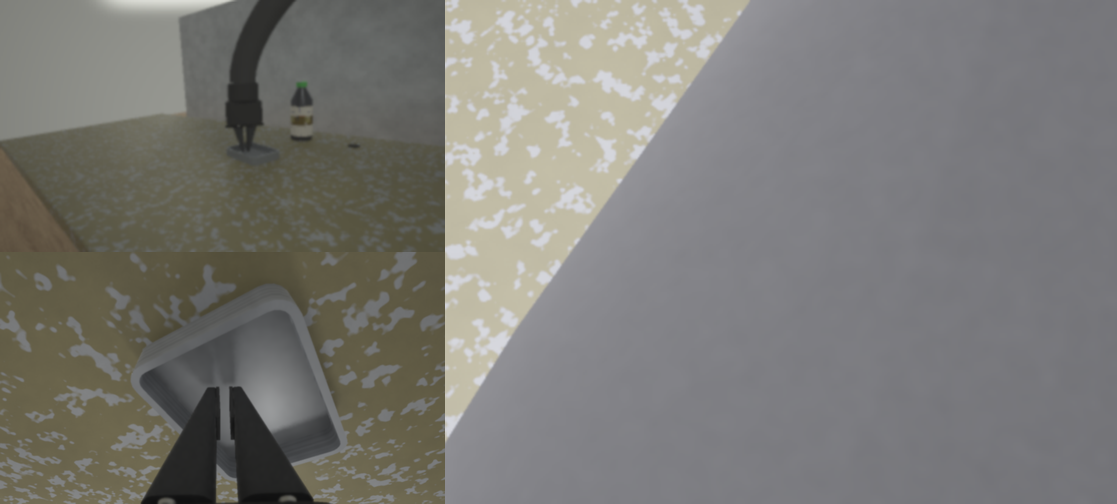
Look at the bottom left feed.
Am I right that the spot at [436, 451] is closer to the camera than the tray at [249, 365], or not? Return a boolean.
false
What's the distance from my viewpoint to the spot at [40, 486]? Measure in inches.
around 8.4 in
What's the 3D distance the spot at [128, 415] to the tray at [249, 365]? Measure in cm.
around 8.7 cm
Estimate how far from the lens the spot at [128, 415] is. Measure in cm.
around 16.0 cm
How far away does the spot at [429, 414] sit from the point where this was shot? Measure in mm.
around 163 mm
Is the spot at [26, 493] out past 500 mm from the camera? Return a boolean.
false
